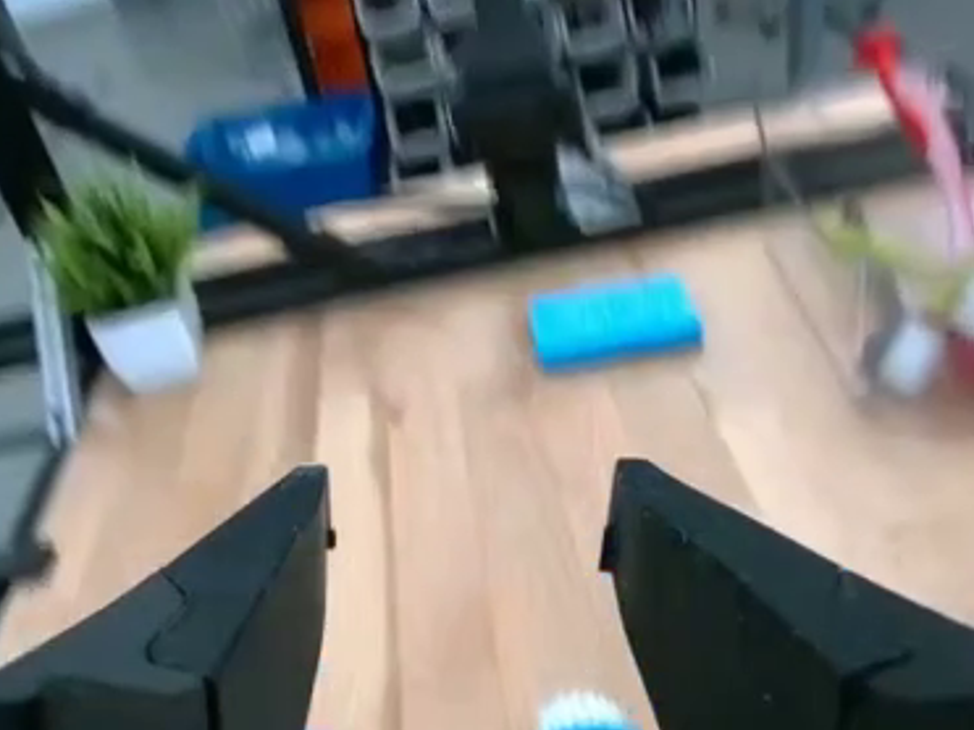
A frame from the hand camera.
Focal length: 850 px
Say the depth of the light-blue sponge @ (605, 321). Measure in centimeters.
55.6 cm
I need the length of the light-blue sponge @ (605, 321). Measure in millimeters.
104 mm
